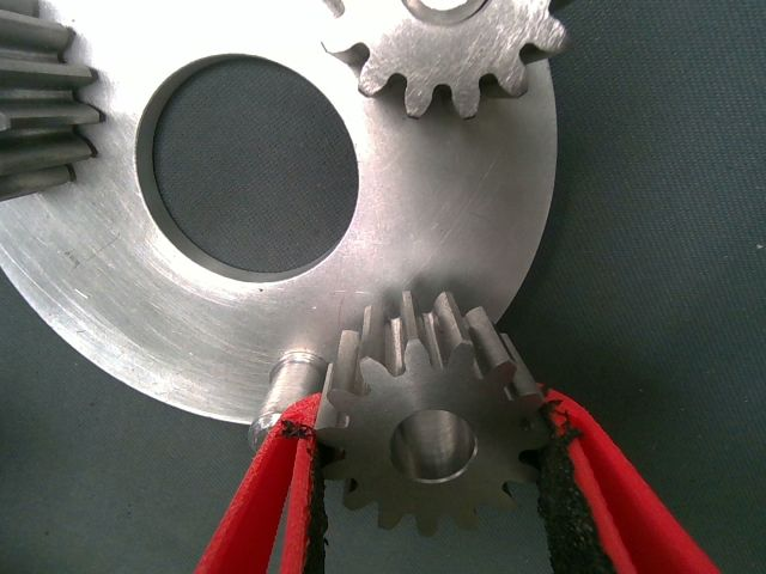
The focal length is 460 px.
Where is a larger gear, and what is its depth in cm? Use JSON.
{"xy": [397, 383], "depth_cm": 7.5}
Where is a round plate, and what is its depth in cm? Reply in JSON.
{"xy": [187, 328], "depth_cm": 12.0}
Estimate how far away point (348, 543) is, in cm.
15.9
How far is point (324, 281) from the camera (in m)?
0.11
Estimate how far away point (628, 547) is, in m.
0.06
